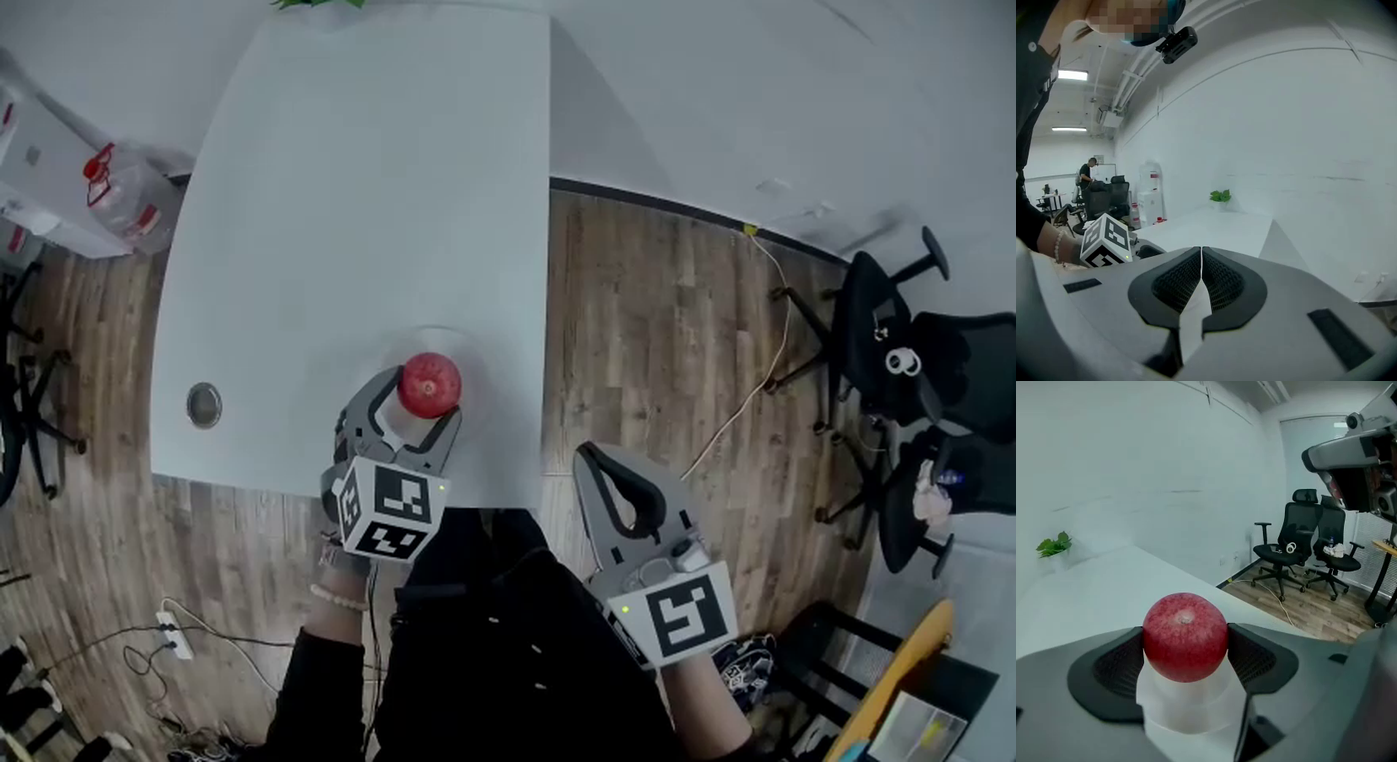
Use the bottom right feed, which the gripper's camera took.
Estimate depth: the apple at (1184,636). 6.7cm
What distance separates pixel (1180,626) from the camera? 7.0cm
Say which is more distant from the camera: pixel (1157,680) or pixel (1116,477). Pixel (1116,477)
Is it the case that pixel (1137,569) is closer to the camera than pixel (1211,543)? Yes
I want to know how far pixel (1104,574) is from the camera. 35.2cm
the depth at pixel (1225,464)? 101.3cm
